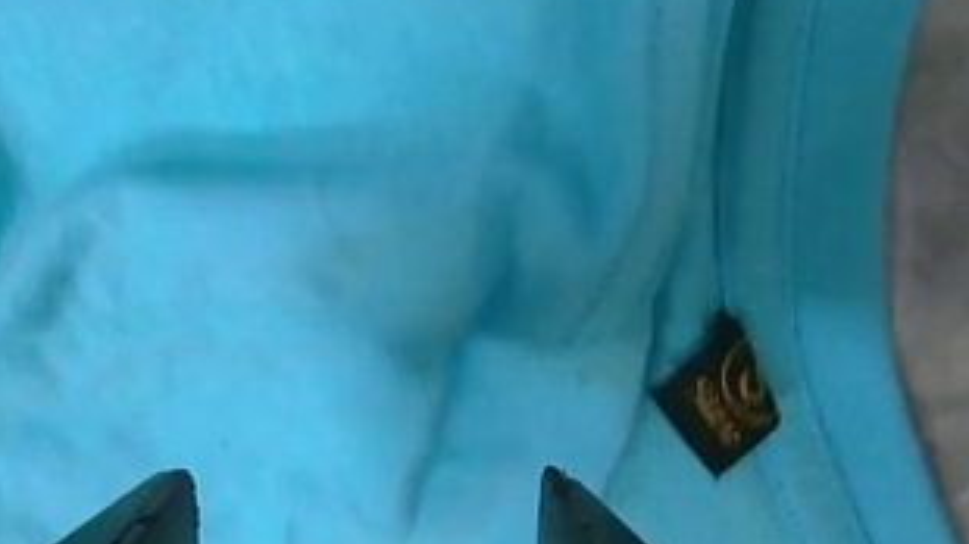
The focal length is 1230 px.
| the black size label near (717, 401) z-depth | 0.17 meters |
